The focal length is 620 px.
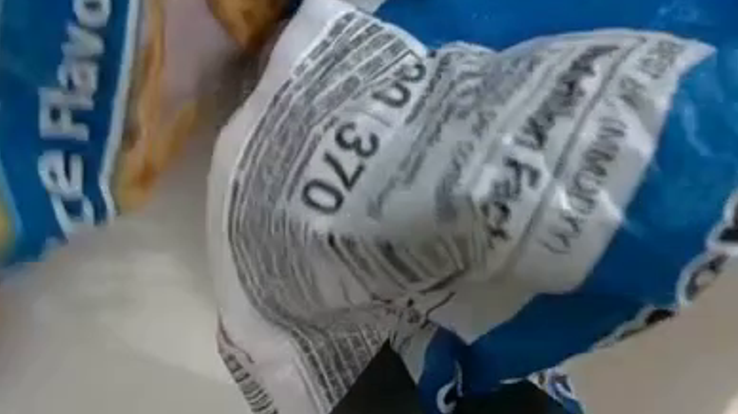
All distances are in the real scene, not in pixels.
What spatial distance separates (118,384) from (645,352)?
6.01 inches

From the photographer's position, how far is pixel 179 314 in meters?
0.15

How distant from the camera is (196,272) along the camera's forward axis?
0.15m

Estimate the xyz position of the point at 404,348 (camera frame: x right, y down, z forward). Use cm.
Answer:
(0.5, 2.1, 9.0)

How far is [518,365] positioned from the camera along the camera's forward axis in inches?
3.03

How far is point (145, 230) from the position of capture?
14.6 cm

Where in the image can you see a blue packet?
[533, 221]

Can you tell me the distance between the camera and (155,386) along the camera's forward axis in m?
0.15

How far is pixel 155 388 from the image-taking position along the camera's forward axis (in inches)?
6.04

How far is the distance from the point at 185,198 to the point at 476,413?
0.10 m

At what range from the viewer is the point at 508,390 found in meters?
0.08

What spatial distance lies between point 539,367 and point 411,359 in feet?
0.06

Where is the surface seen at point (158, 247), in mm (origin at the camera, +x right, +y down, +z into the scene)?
(-50, 10, 148)

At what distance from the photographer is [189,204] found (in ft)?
0.48
